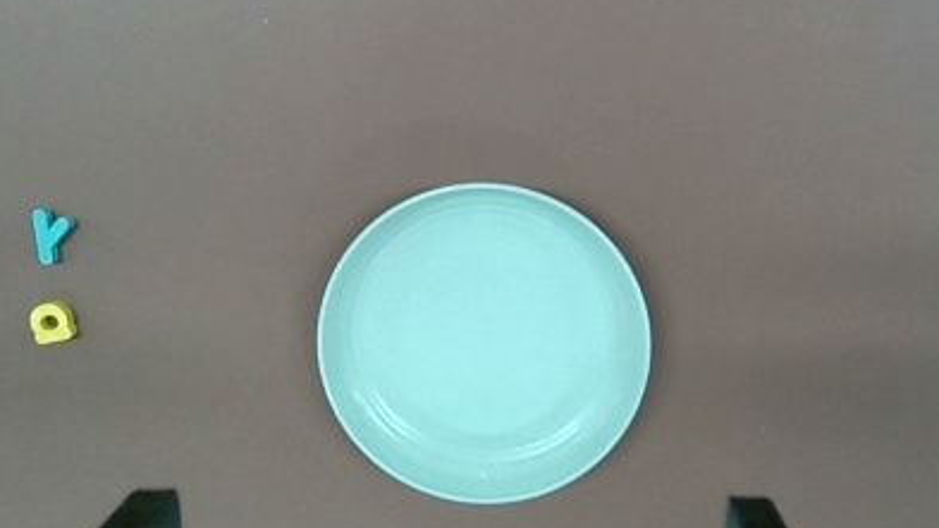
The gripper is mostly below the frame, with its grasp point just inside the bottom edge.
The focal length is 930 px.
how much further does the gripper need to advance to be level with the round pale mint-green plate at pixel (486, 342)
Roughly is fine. 40 centimetres
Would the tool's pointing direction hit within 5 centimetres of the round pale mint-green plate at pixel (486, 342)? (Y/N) N
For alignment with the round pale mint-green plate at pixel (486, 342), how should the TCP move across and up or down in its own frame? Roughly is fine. 1 centimetre to the left and 9 centimetres down
